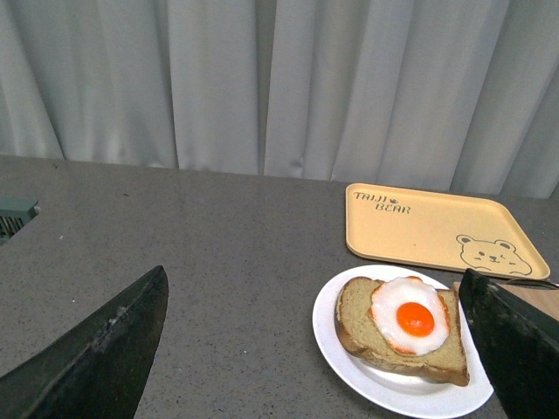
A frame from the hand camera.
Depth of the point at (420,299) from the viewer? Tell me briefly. About 38.6cm.
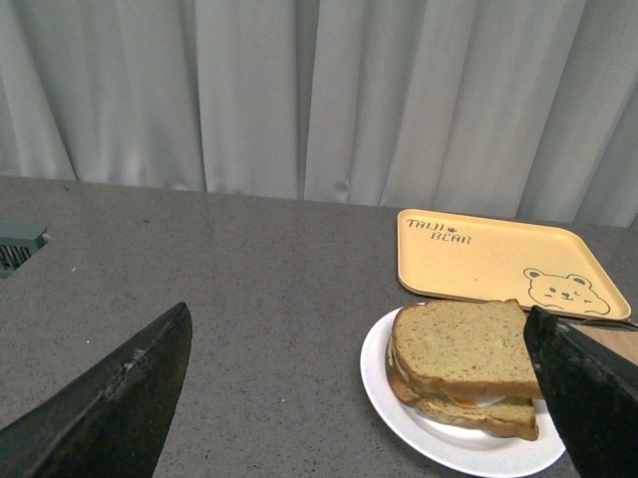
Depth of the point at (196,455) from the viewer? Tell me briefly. About 34.3cm.
